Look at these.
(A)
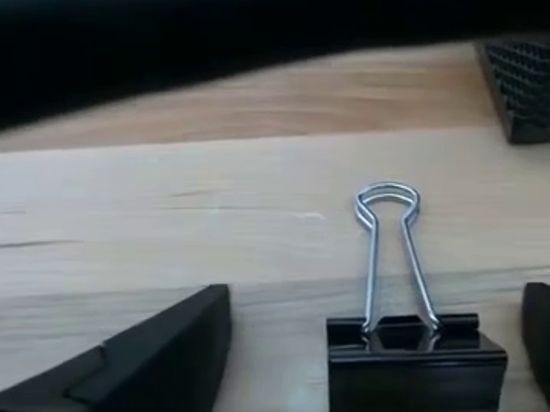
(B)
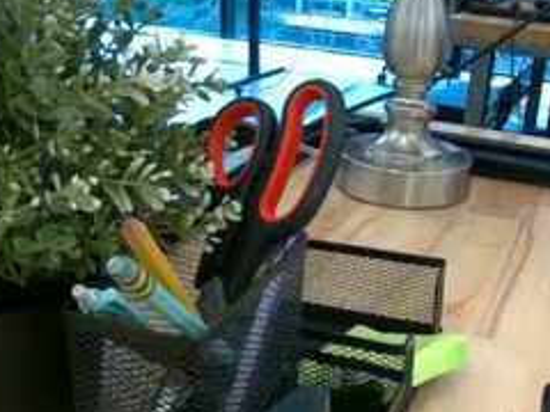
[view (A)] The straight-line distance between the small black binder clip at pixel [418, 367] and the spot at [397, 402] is 0.8 centimetres.
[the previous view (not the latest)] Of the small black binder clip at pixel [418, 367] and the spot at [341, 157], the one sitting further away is the spot at [341, 157].
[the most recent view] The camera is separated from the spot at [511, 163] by 73.4 centimetres.
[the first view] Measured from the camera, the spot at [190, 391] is 8.6 centimetres away.
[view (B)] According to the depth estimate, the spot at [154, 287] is 26.6 centimetres from the camera.
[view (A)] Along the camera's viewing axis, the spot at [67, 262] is 11.6 centimetres out.
